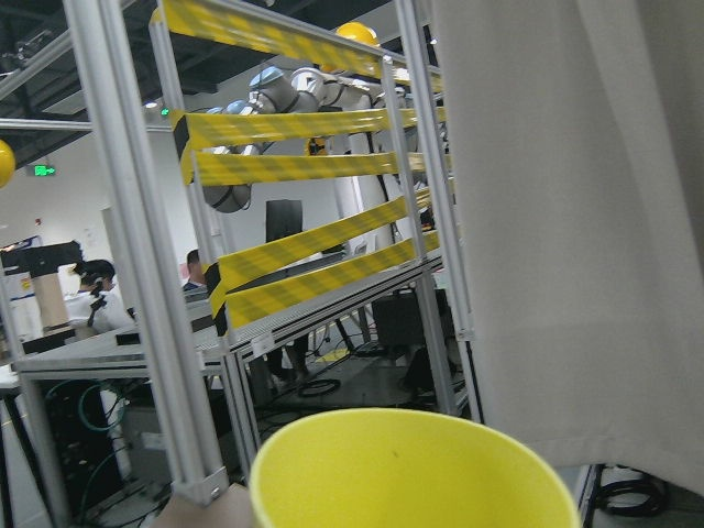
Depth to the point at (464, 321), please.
Around 92.0 cm.
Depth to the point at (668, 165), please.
Around 66.4 cm.
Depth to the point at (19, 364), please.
Around 187.9 cm.
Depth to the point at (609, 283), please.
Around 78.5 cm.
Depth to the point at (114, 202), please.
Around 40.3 cm.
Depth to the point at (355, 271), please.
Around 185.0 cm.
